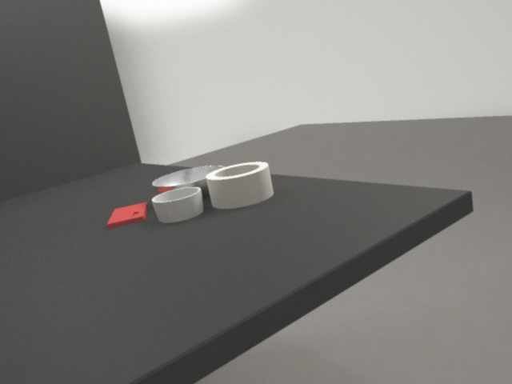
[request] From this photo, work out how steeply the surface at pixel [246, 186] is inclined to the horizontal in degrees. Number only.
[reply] 90
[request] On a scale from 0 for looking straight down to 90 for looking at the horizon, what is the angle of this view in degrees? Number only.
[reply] 76
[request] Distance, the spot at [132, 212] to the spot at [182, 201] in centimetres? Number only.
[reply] 13.2
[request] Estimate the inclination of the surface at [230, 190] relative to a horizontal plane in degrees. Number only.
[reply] 90
